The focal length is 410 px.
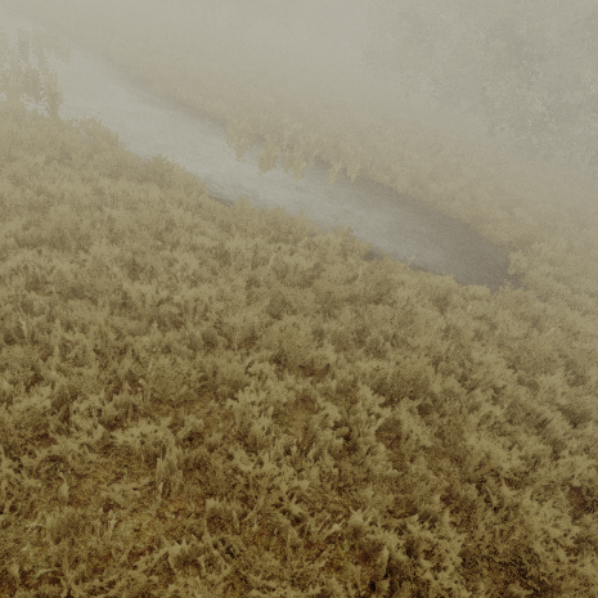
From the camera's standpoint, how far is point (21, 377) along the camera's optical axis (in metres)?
4.18

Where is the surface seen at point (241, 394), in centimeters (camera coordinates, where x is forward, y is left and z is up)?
(443, 63, -105)

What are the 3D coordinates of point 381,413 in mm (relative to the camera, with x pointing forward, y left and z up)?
(5059, -1021, -1437)

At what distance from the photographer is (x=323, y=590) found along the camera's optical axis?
3395mm

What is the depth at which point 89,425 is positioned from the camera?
12.6 ft

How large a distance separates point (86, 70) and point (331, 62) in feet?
75.8

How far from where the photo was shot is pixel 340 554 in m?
3.78

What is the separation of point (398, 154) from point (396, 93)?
56.2ft

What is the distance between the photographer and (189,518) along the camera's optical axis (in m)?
3.68

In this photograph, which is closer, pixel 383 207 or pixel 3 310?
pixel 3 310

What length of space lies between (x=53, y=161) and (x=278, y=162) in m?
5.60

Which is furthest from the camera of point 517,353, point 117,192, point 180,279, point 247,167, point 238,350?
point 247,167

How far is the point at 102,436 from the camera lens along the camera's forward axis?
3.95m

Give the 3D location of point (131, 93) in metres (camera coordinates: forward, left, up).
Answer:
(14.89, 5.91, 7.21)

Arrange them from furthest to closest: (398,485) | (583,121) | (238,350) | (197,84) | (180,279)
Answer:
(583,121), (197,84), (180,279), (238,350), (398,485)

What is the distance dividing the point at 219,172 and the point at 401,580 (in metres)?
9.92

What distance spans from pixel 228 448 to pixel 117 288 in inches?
113

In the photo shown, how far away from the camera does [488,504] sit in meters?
4.65

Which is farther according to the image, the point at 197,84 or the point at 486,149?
the point at 486,149

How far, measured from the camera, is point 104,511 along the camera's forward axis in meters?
3.58

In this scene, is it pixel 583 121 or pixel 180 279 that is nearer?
pixel 180 279

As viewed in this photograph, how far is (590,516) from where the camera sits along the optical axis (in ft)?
15.0
